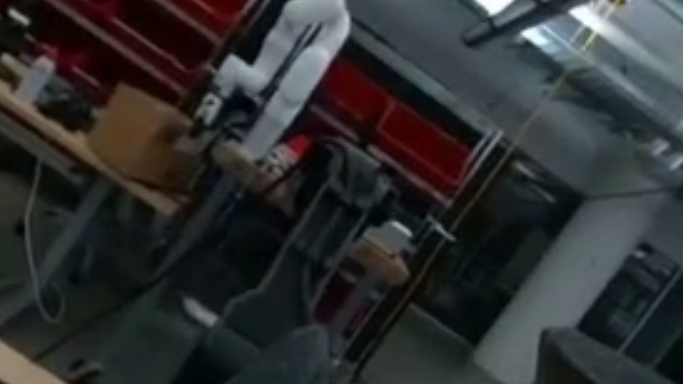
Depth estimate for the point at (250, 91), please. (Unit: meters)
It's 2.548 m away.
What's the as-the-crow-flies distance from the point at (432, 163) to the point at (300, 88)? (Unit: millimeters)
Close to 1768 mm.
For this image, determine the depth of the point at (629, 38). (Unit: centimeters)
Around 418.4 cm.
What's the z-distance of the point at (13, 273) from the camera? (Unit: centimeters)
I'd say 301.6 cm.
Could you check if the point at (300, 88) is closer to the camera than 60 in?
No.
